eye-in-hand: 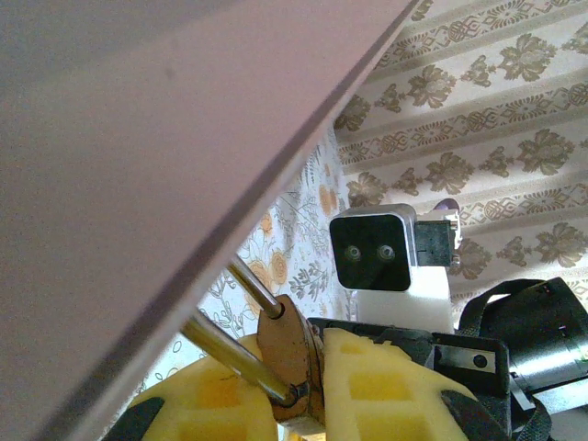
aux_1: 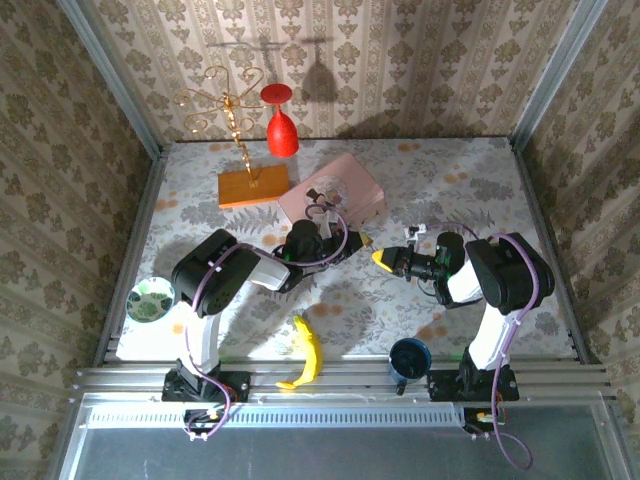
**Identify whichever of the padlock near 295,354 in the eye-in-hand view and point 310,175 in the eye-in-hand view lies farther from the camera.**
Point 310,175 in the eye-in-hand view

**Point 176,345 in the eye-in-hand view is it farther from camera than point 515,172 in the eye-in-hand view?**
No

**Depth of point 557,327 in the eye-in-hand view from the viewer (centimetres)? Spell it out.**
Twenty centimetres

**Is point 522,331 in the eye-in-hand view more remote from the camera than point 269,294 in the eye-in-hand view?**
Yes

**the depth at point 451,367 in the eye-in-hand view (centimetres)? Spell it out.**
Seventeen centimetres

